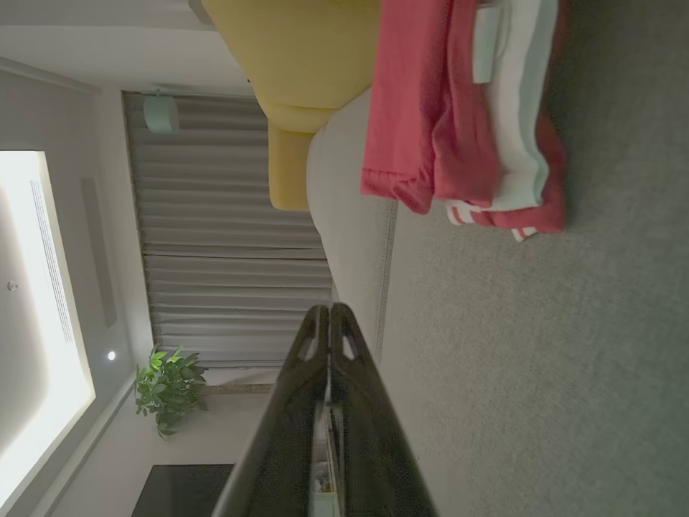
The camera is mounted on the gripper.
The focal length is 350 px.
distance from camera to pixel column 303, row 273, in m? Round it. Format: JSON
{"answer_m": 3.91}
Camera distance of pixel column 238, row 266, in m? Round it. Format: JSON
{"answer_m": 3.81}
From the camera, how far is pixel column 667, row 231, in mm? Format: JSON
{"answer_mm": 112}
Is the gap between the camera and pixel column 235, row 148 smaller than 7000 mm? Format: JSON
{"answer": true}
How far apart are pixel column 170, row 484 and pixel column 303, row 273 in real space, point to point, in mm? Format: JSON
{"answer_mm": 2289}
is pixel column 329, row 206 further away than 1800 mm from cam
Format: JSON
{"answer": false}
